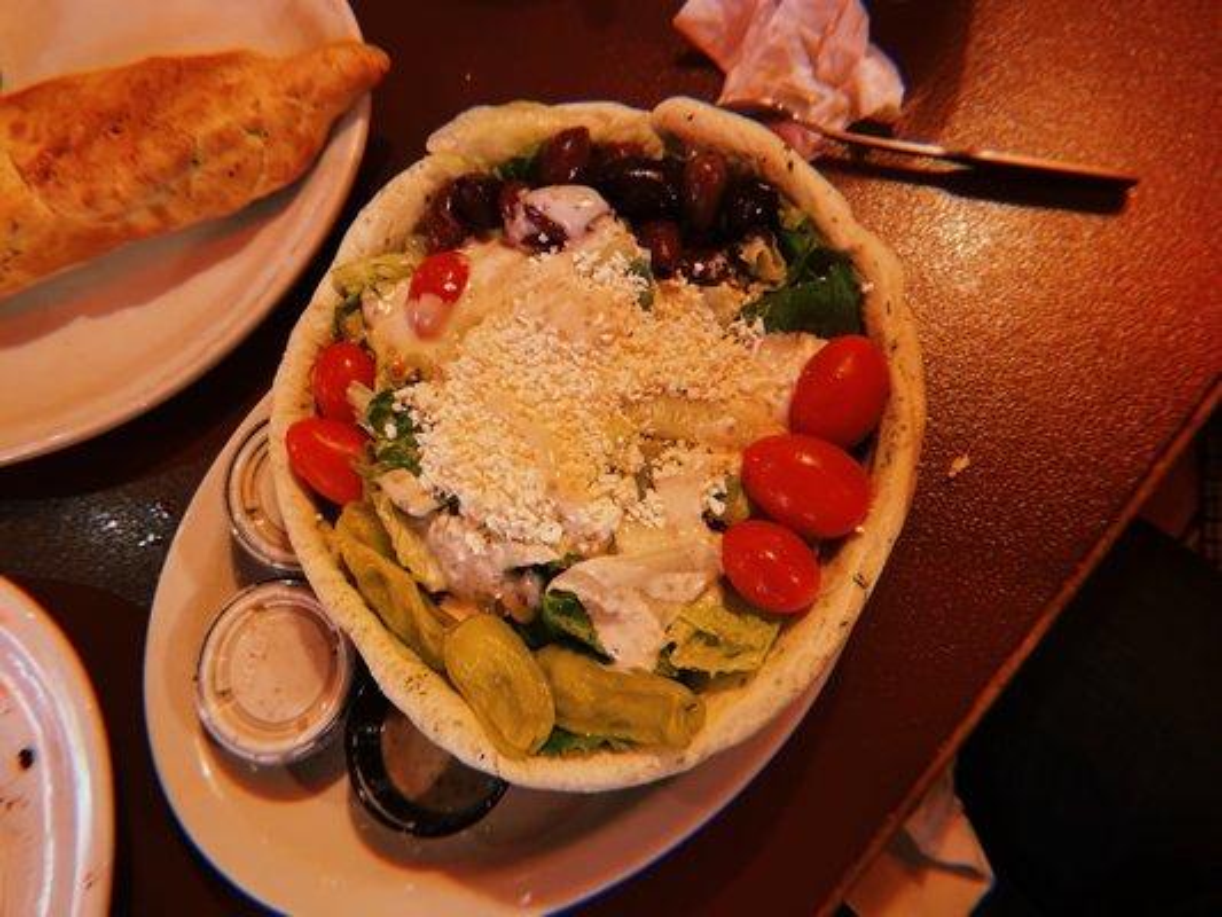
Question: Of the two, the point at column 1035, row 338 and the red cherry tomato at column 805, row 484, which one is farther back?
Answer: point at column 1035, row 338

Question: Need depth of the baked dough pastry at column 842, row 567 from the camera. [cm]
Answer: 54.9

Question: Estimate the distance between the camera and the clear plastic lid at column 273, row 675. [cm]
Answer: 60.7

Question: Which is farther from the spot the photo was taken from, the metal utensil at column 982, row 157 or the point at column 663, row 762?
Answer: metal utensil at column 982, row 157

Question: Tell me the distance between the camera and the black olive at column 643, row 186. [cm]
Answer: 58.9

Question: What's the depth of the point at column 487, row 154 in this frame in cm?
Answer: 61.4

